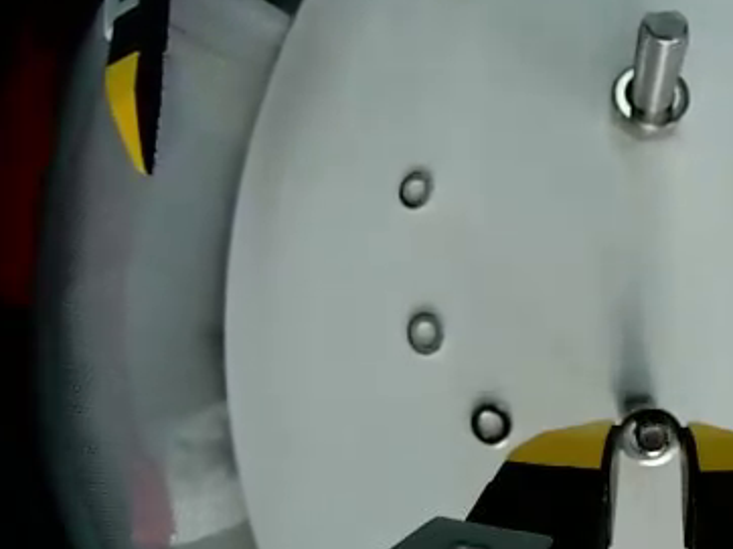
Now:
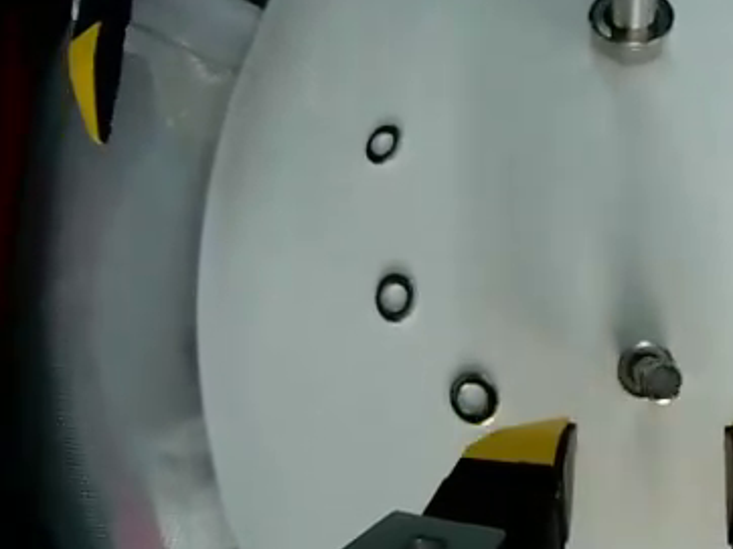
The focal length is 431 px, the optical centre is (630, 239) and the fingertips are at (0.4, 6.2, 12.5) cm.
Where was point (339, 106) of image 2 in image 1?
[372, 145]
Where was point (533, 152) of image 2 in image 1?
[553, 216]
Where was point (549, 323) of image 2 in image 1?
[562, 362]
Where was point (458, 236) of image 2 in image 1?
[483, 284]
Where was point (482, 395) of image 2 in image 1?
[499, 422]
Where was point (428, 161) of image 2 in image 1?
[456, 209]
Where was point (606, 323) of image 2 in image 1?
[611, 370]
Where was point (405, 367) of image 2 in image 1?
[431, 393]
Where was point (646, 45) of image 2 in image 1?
[662, 128]
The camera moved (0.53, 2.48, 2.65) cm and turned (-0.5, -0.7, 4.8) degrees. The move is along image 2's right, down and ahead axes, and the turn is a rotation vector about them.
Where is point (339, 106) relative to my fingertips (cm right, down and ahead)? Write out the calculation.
Same point in image 1: (372, 145)
Lens distortion: too large to triangulate
Estimated depth ≈ 17.0 cm
Right of the camera ≈ -14.4 cm
Down from the camera ≈ -6.6 cm
Offset = (right, down, depth) - fingertips = (-14.4, -6.6, 17.0) - (0.4, 6.2, 12.5) = (-14.8, -12.8, 4.5) cm
If I closed now, would that point be between the fingertips? no
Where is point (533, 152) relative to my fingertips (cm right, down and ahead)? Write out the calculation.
Same point in image 1: (553, 216)
Lens distortion: small
Without the rotation = (553, 216) rotated by (0.5, 0.7, -4.8) degrees = (557, 219)
Parallax in y = 219 - 152 = 67 px
Pixels from centre = 219 - 239 = -20 px
Depth = (focal length * move down - pixels from centre * move ahead) / parallax = (431 * 2.48 - (-20) * 2.65) / 67 = (1068.88 - (-53)) / 67 = 1121.88 / 67 = 16.7 cm
Right of the camera = (x - centre x) * depth / focal length = (533 - 630) * 16.7 / 431 = -3.8 cm
Down from the camera = (y - centre y) * depth / focal length = (152 - 239) * 16.7 / 431 = -3.4 cm
Offset = (right, down, depth) - fingertips = (-3.8, -3.4, 16.7) - (0.4, 6.2, 12.5) = (-4.2, -9.6, 4.2) cm
If I closed now, would that point be between the fingertips? no
